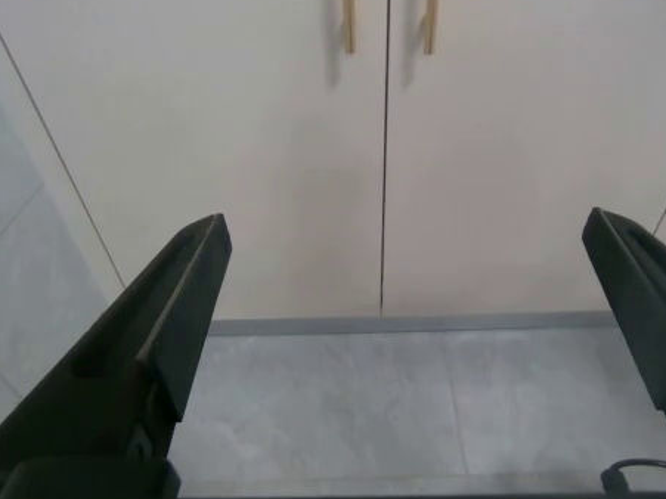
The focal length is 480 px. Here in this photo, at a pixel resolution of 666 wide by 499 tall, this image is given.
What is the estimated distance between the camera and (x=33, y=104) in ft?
1.83

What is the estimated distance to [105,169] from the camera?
2.030 feet

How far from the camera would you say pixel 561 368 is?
87.4cm

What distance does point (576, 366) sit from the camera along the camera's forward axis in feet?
2.86

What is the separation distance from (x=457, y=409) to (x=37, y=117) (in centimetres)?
75.6

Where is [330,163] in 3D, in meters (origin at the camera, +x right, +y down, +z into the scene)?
(-0.002, -0.111, 0.616)

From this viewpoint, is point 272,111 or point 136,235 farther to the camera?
point 136,235

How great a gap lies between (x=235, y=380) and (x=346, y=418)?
0.22 metres

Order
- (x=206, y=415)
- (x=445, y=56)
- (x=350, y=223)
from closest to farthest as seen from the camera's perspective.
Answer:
(x=445, y=56) < (x=350, y=223) < (x=206, y=415)

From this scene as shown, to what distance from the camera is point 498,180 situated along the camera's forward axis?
0.63m

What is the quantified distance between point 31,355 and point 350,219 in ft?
1.40

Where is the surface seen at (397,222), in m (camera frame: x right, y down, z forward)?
(0.096, -0.040, 0.689)

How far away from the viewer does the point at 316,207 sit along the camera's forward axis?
667mm

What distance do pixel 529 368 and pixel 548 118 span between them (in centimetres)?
51.1

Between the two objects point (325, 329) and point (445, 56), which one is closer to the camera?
point (445, 56)

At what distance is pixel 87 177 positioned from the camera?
627 millimetres

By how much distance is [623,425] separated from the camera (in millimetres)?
797

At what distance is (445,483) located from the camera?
758 mm

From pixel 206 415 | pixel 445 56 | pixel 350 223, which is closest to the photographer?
pixel 445 56

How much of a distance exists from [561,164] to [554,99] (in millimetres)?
101

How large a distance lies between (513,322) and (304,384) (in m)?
0.42

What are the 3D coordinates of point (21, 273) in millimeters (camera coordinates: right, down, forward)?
(-358, 28, 582)

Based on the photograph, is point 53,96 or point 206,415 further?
point 206,415
